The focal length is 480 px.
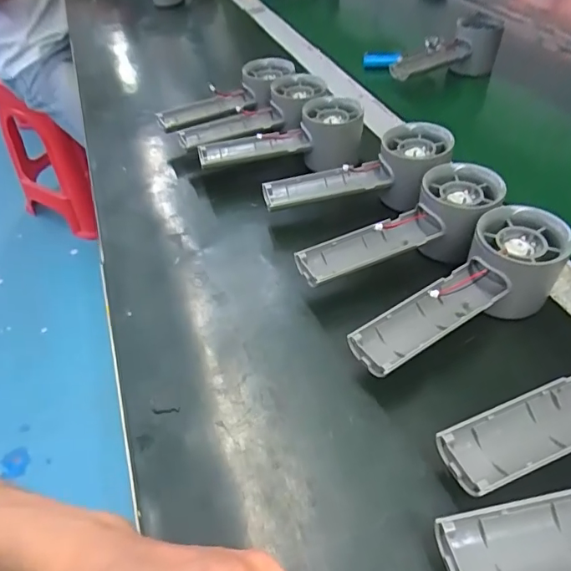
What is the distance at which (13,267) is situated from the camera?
1319mm

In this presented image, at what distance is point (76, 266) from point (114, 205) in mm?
1067

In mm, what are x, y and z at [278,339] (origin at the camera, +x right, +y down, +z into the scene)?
(-5, 37, 331)

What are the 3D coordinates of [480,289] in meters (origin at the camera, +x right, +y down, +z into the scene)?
(0.127, 0.003, 0.318)

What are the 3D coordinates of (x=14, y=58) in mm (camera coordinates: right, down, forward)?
(-596, -500, 1040)

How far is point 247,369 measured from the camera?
31.2 cm

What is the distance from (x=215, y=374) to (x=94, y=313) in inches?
44.78

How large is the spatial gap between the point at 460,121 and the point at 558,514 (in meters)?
0.625

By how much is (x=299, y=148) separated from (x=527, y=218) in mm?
212

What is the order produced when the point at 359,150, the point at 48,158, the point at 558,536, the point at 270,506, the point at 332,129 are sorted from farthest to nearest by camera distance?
the point at 48,158, the point at 359,150, the point at 332,129, the point at 270,506, the point at 558,536

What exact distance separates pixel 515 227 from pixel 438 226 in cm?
5.0

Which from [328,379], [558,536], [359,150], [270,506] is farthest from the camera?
[359,150]

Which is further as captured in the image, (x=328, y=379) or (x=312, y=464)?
(x=328, y=379)

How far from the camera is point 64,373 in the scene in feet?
4.112

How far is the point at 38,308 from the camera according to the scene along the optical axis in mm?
1275

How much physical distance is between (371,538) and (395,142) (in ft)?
1.018

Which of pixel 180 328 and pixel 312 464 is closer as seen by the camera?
pixel 312 464

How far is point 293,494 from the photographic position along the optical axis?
25.5 centimetres

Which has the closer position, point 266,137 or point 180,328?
point 180,328

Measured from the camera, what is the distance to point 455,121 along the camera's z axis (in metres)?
0.727

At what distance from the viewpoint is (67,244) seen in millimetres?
1464

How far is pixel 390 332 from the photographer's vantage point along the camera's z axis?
0.304m

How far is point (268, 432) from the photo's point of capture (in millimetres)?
280
